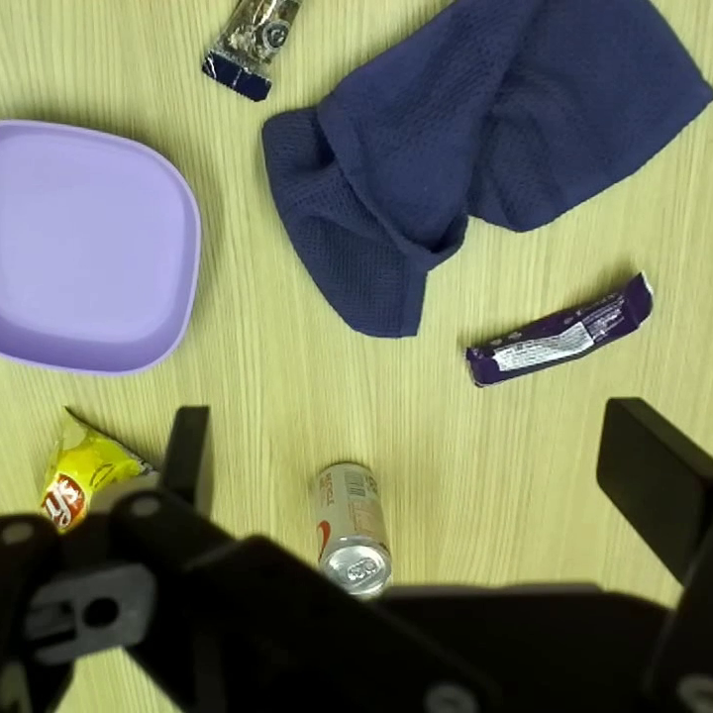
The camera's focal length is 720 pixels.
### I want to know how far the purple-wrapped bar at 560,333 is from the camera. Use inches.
22 inches

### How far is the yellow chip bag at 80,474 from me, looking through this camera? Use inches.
23 inches

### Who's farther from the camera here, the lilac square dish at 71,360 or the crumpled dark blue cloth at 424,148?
the lilac square dish

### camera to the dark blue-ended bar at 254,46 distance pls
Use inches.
18 inches

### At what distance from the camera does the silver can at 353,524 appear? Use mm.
559 millimeters

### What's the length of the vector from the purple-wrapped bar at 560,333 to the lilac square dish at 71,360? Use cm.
38 centimeters

